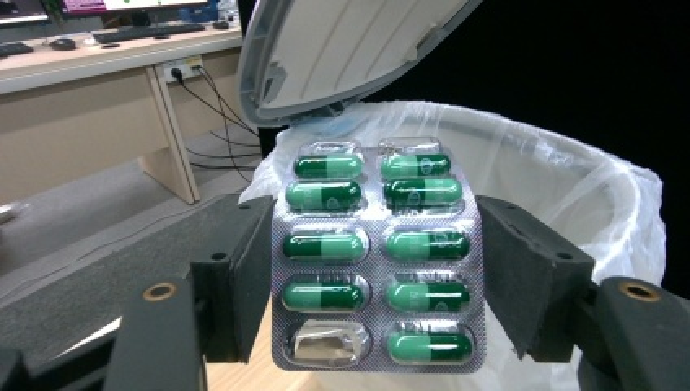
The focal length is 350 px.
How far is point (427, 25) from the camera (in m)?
0.267
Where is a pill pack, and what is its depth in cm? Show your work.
Position in the image: (376, 266)
Endpoints: (272, 254), (480, 254)
Size in the image = 480 - 272 = 208 px
True size ≈ 5.4 cm
Distance from the camera = focal length · true size / size in the image = 350 · 5.4 / 208 = 9.1 cm
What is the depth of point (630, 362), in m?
0.051
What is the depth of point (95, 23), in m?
1.702
